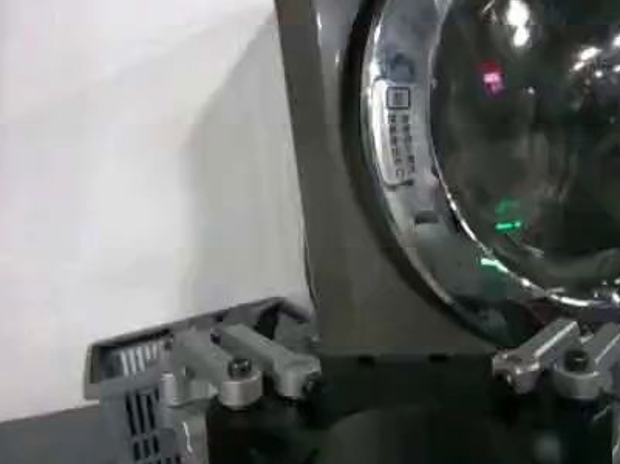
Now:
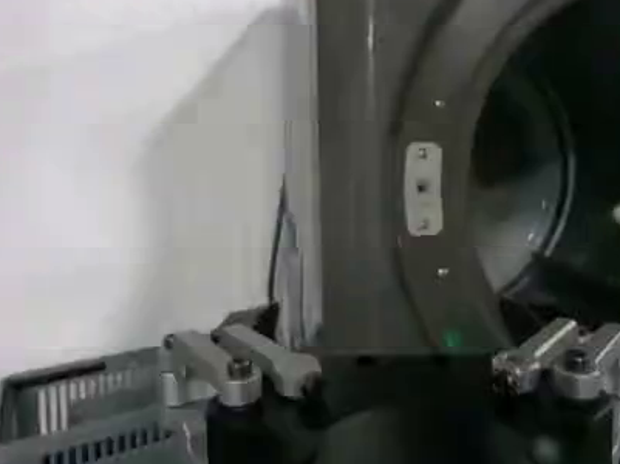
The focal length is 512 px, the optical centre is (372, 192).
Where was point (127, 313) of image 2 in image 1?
[187, 289]
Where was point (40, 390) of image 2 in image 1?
[122, 352]
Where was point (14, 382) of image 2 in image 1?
[100, 346]
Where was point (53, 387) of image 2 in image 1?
[131, 349]
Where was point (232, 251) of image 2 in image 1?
[270, 227]
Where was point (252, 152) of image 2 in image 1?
[278, 138]
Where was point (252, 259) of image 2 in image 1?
[288, 233]
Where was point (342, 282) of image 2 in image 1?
[319, 218]
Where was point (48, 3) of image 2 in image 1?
[92, 30]
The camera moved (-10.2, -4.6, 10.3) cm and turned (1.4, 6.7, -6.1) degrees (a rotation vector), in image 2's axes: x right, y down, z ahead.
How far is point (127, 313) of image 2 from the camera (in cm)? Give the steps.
In image 1: (187, 289)
Lens distortion: small
Corrected for the turn = (187, 289) rotated by (-1.4, -6.7, 6.1) degrees = (104, 283)
Disparity in y = 283 − 313 = -30 px
Pixels from centre = 283 − 192 = 91 px
Depth = (focal length × move down − pixels from centre × move ahead) ÷ disparity = (512 × (-4.6) − 91 × 10.3) ÷ (-30) = (-2355.2 − 937.3) ÷ (-30) = -3292.5 ÷ (-30) = 109.8 cm
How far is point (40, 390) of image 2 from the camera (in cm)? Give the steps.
In image 1: (122, 352)
Lens distortion: small
Corrected for the turn = (122, 352) rotated by (-1.4, -6.7, 6.1) degrees = (23, 345)
Disparity in y = 345 − 390 = -45 px
Pixels from centre = 345 − 192 = 153 px
Depth = (focal length × move down − pixels from centre × move ahead) ÷ disparity = (512 × (-4.6) − 153 × 10.3) ÷ (-45) = (-2355.2 − 1575.9) ÷ (-45) = -3931.1 ÷ (-45) = 87.4 cm
